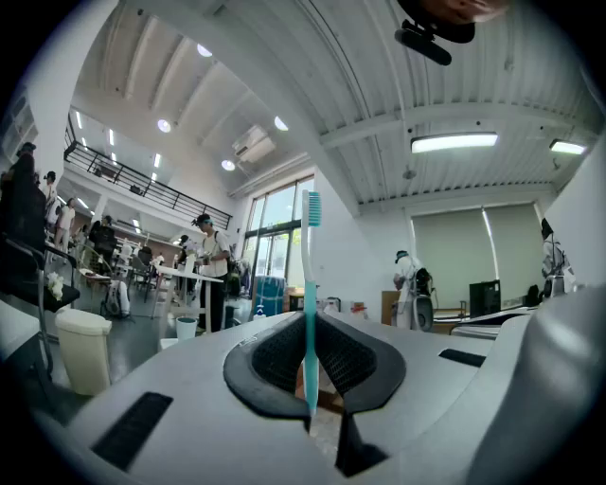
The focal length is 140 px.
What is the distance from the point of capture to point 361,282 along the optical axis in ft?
8.88

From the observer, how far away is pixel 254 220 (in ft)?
18.14

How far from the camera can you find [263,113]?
3.22 metres

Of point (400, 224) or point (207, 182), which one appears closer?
point (400, 224)

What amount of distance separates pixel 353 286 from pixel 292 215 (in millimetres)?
2844

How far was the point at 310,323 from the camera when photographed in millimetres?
97

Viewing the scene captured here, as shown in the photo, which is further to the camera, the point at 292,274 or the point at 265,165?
the point at 265,165

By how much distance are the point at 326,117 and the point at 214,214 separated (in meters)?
5.75

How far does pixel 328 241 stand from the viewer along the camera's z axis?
3344mm

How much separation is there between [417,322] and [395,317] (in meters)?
0.43

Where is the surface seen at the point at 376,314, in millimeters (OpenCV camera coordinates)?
(1285, 1356, 2378)

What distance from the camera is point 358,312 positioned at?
2028 mm

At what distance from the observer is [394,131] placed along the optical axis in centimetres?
136.0

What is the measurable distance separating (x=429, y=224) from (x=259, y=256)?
4.89 meters

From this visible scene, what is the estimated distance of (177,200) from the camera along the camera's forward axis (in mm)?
4136

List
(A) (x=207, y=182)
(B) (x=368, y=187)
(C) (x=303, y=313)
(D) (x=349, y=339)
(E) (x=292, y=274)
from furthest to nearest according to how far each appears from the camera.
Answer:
(A) (x=207, y=182) → (E) (x=292, y=274) → (B) (x=368, y=187) → (C) (x=303, y=313) → (D) (x=349, y=339)

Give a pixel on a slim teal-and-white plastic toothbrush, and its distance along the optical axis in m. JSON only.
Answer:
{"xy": [310, 313], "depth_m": 0.099}

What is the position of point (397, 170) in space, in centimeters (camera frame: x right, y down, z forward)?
(146.5, -116.2, 199.3)
